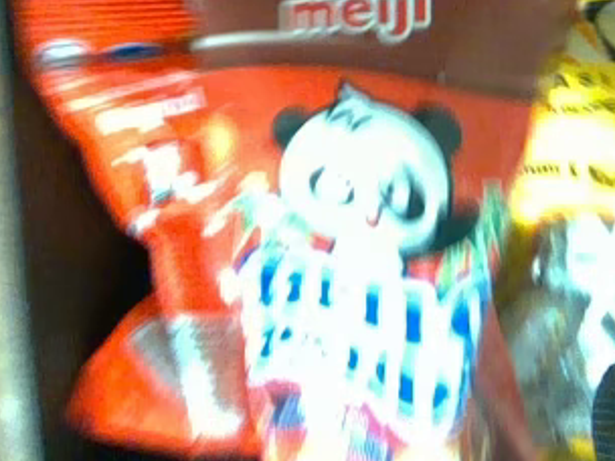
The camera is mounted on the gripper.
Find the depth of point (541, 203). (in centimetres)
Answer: I'd say 15.8 centimetres.
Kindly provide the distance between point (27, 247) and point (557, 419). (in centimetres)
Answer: My estimate is 14.2 centimetres.
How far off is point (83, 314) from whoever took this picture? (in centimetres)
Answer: It's 18.1 centimetres away.
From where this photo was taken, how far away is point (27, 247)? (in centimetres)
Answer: It's 15.8 centimetres away.
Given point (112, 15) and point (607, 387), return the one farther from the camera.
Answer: Point (112, 15) is further.
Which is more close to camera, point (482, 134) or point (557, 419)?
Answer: Point (482, 134) is the nearer one.
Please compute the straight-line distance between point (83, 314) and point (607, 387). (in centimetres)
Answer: roughly 13.6 centimetres
